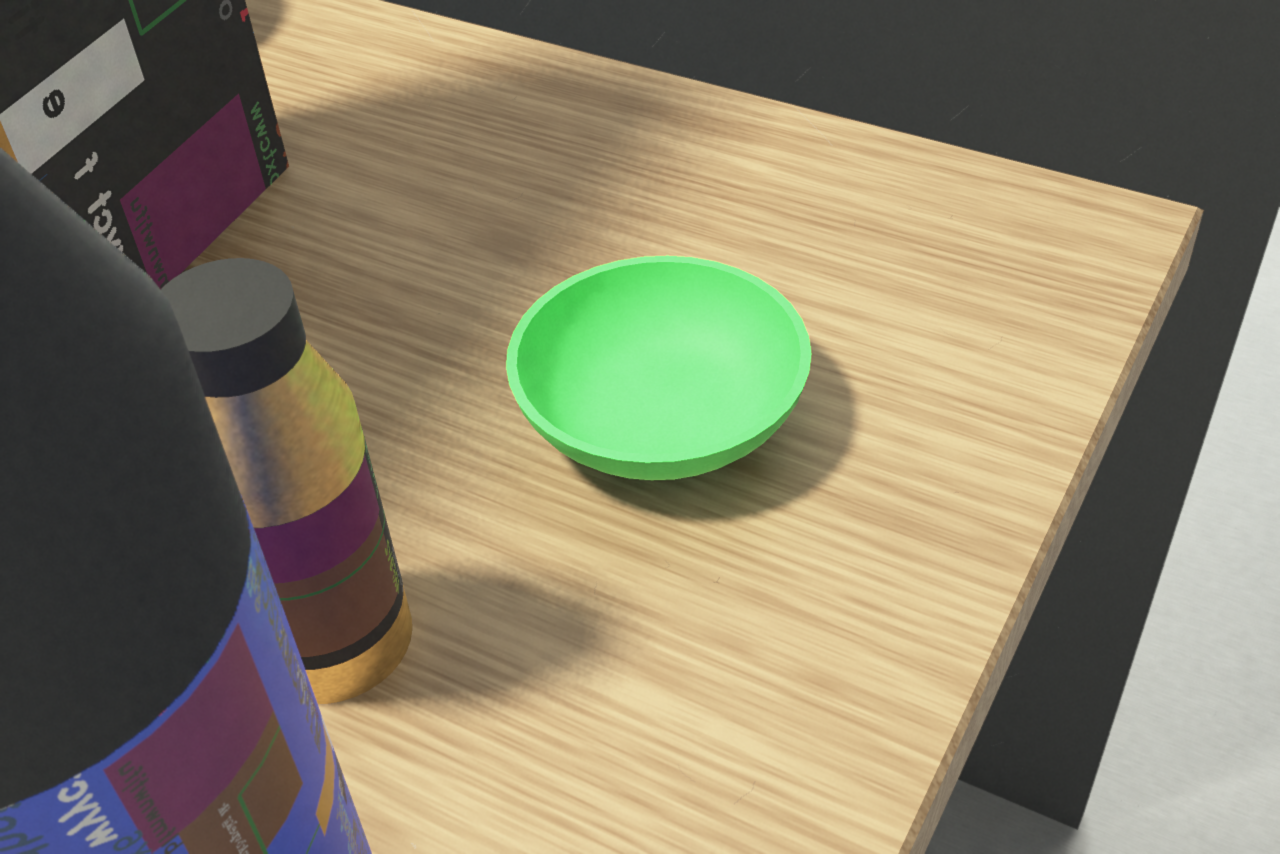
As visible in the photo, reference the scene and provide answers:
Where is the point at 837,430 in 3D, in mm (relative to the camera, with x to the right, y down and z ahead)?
(58, 1, 432)

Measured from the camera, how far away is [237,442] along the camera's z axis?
0.310m

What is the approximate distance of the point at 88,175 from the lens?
0.446m

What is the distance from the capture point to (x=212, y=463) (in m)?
0.196

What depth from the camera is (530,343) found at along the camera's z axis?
43.5 cm

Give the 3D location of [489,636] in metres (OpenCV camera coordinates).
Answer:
(-0.040, 0.055, 0.385)

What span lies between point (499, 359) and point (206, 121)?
0.436ft

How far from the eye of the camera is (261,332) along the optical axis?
29.8 centimetres

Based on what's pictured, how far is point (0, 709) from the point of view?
0.567 feet

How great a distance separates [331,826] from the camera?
0.251m

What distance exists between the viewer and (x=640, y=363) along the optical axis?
1.478 feet

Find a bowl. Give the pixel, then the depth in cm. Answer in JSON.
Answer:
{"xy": [659, 366], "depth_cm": 44.9}

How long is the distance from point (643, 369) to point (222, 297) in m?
0.168

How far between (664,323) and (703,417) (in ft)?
0.129

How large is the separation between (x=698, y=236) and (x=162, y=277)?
0.595 feet

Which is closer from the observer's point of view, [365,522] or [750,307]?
[365,522]

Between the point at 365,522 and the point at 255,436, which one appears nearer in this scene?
the point at 255,436

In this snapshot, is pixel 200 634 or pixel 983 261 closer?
pixel 200 634
